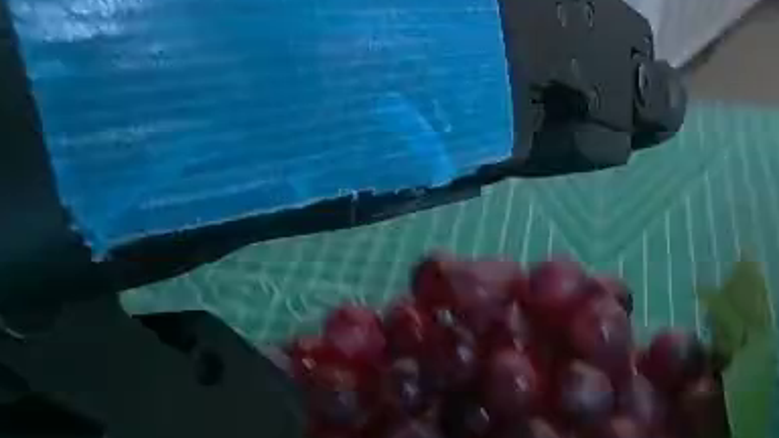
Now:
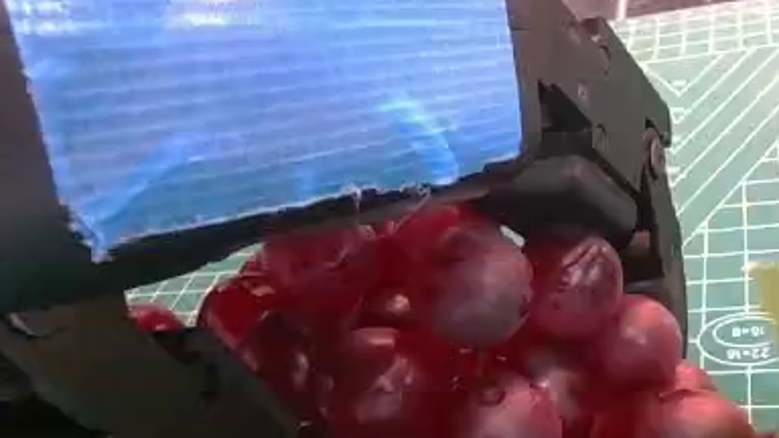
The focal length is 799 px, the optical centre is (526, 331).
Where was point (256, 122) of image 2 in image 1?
moved
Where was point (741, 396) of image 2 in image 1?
hidden
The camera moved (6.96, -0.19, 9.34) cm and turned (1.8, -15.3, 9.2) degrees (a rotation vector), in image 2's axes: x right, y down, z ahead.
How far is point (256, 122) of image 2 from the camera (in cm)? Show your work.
In image 1: it moved, so can't triangulate
Depth: about 6.1 cm
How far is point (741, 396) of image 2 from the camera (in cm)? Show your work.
In image 1: hidden, so can't triangulate
Depth: about 15.7 cm
